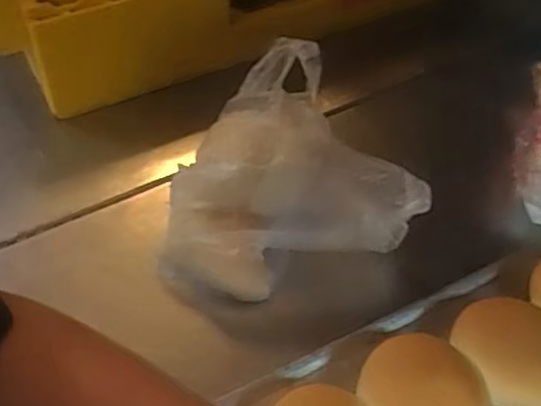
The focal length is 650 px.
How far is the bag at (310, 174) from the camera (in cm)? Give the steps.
Endpoints: (321, 66), (163, 252)
Real size ≈ 20.6 cm
Size in the image = √((321 - 163)² + (252 - 66)²) = 244 px
Distance from the camera = focal length · real size / size in the image = 650 · 20.6 / 244 = 54.9 cm
